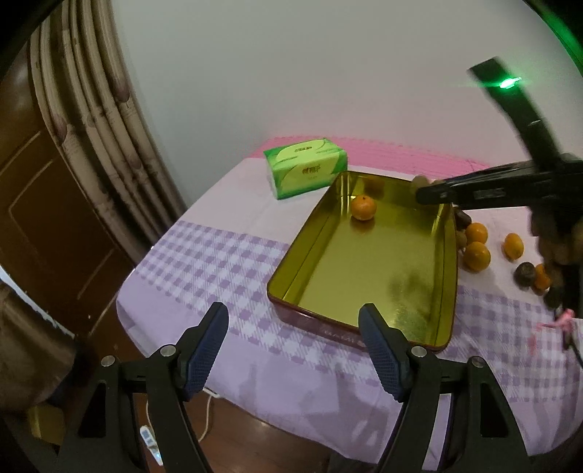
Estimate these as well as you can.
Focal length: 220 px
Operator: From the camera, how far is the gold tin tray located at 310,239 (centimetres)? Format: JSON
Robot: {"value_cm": 27.9}
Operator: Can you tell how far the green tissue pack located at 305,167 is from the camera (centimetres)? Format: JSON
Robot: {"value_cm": 35.4}
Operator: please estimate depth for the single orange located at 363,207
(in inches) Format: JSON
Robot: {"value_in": 11.8}
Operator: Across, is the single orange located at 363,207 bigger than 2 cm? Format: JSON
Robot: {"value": true}
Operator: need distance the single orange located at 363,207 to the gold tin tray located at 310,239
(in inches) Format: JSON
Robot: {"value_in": 3.6}
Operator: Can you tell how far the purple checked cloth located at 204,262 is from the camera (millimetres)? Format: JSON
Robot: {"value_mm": 308}
